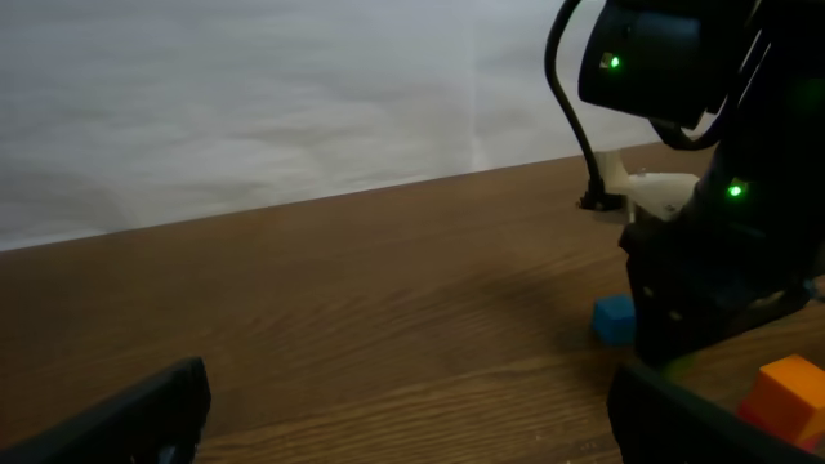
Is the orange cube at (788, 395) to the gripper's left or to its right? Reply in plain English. Horizontally, the orange cube at (788, 395) is offset from the gripper to the right.
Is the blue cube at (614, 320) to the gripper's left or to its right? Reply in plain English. Horizontally, the blue cube at (614, 320) is offset from the gripper to the right.
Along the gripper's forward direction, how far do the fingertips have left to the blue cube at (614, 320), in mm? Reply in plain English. The approach-axis offset between the TCP and the blue cube at (614, 320) is 200 millimeters.
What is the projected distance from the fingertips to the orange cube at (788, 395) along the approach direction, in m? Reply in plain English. In the gripper's forward direction, the gap from the tips to the orange cube at (788, 395) measures 0.102 meters.
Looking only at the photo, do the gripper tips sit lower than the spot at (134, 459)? No.
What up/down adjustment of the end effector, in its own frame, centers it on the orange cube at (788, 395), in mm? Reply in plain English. The gripper's vertical error to the orange cube at (788, 395), expressed in its own frame, is 102 millimeters down.
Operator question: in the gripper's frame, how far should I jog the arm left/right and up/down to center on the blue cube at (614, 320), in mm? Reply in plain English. Aligning the claw with the blue cube at (614, 320) in the gripper frame takes 152 millimeters right and 132 millimeters down.
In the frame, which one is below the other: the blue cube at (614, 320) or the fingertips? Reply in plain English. In the frame, the fingertips are below the blue cube at (614, 320).
